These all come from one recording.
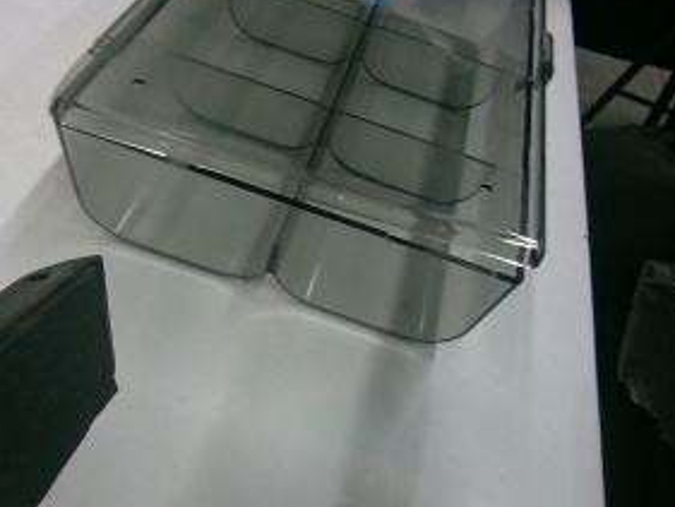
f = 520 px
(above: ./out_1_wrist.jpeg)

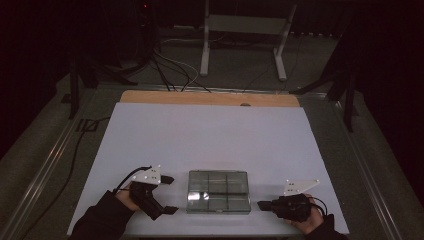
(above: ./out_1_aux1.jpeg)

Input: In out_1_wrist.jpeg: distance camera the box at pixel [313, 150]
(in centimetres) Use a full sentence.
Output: The camera is separated from the box at pixel [313, 150] by 18.4 cm.
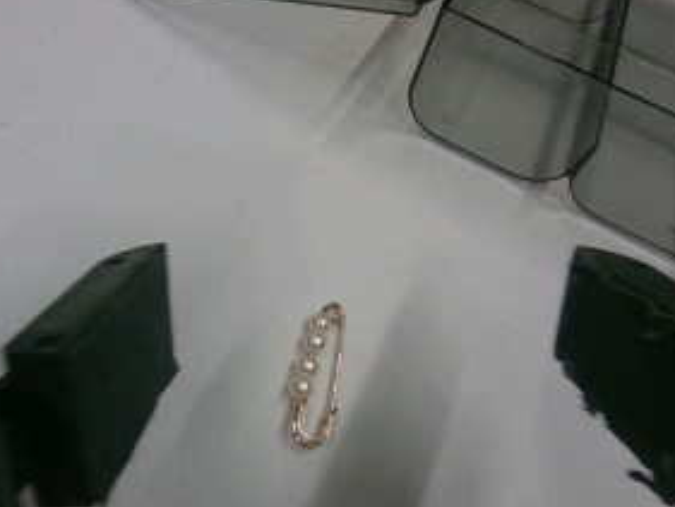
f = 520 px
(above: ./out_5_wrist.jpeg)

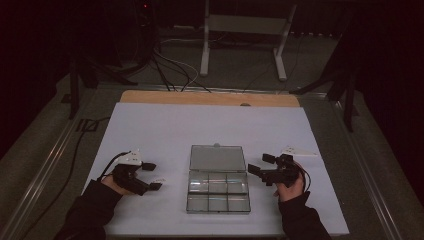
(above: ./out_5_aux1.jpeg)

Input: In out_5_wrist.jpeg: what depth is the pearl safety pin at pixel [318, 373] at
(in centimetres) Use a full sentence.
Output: The depth of the pearl safety pin at pixel [318, 373] is 13.2 cm.
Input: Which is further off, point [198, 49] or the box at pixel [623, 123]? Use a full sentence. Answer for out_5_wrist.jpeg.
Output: Comparing point [198, 49] with the box at pixel [623, 123], the object at greater depth is point [198, 49].
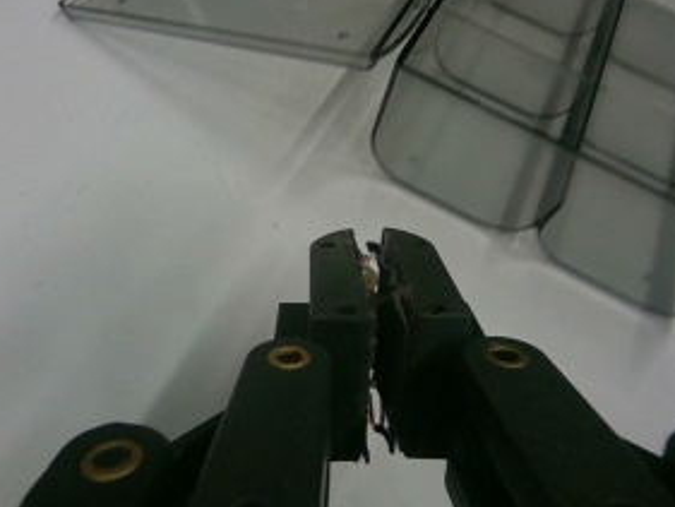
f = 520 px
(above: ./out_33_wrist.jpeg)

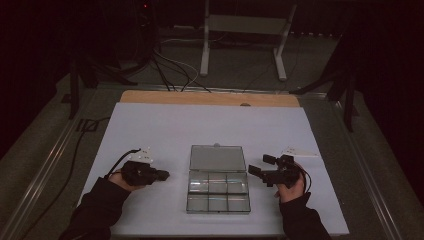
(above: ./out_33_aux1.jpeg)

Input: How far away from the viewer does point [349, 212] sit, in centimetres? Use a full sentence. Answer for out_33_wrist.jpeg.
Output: The distance from the camera to point [349, 212] is 17.3 cm.
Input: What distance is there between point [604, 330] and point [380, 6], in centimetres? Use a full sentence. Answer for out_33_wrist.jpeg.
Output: Between point [604, 330] and point [380, 6], the distance is 15.9 cm.
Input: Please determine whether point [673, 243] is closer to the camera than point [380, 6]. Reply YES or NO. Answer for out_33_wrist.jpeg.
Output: YES
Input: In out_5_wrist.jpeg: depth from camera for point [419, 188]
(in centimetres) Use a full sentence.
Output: The distance from the camera to point [419, 188] is 17.4 cm.
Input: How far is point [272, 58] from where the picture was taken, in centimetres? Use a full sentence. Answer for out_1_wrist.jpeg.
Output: The camera sees point [272, 58] at a depth of 22.7 cm.
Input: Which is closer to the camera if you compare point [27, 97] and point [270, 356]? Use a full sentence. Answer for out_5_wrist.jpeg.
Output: Of point [27, 97] and point [270, 356], the camera is closer to point [270, 356].
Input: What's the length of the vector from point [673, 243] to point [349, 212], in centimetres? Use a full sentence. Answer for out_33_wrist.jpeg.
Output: The direct distance between point [673, 243] and point [349, 212] works out to 9.4 cm.
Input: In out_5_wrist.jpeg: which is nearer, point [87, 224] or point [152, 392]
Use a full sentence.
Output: Out of point [87, 224] and point [152, 392], closest to the camera is point [152, 392].
